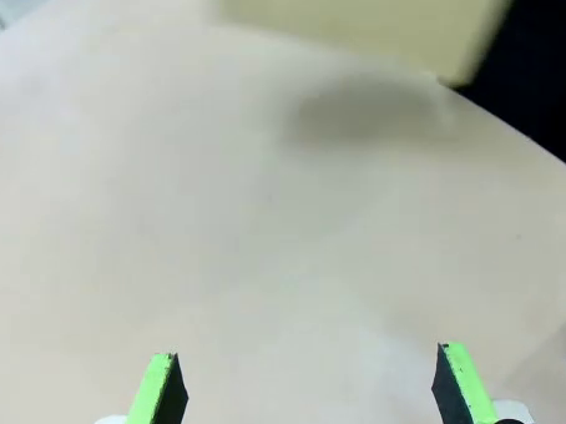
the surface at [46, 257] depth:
37.4 centimetres.
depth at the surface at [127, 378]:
29.5 centimetres.
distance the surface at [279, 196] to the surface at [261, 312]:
10.1 centimetres.
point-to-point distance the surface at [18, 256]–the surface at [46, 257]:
3.8 centimetres.
